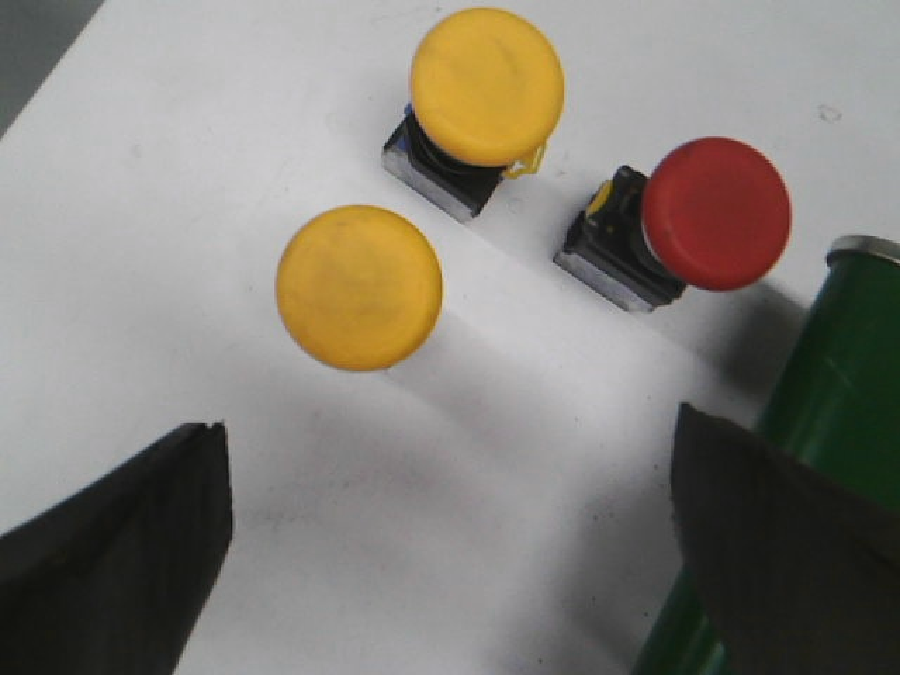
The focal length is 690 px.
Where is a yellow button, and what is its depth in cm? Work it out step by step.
Position in the image: (357, 288)
Opposite edges: (359, 206), (359, 370)
Span in the image = 370 - 206 = 164 px
True span ≈ 3.8 cm
Depth = focal length · true span / span in the image = 690 · 3.8 / 164 = 16.0 cm
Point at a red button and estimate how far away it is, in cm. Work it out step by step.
Position in the image: (717, 203)
Opposite edges: (716, 138), (716, 288)
Span in the image = 288 - 138 = 150 px
True span ≈ 3.8 cm
Depth = focal length · true span / span in the image = 690 · 3.8 / 150 = 17.5 cm
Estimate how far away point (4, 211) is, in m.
0.22
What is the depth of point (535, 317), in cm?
24.1
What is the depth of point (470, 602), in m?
0.23
